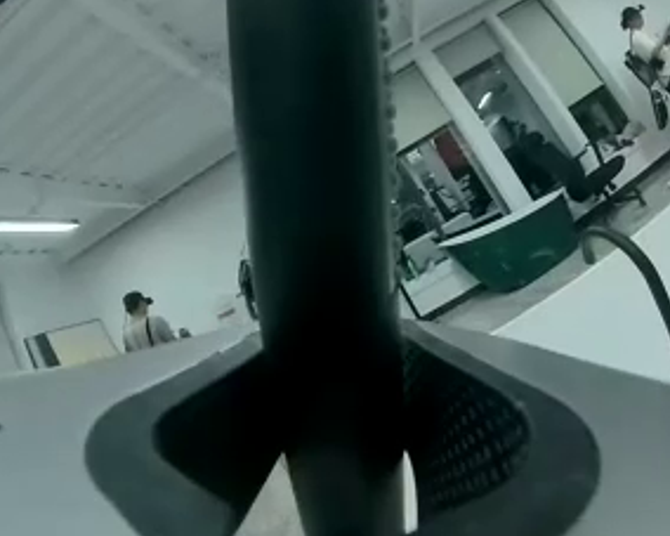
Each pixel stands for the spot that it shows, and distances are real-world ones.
Point (90, 166) to point (501, 126), how far? Tell me briefly. 13.4 ft or so.
Point (60, 171) to point (496, 232), how far? Tell me briefly. 12.2 ft or so.
Point (406, 12) to point (600, 348), how far? Tell me briefly. 10.1 ft or so.
Pick the nearer of point (60, 171) and point (46, 213). Tell me briefly. Going with point (60, 171).
Camera-to-point (600, 348) range? Tell me briefly. Approximately 3.3 ft.
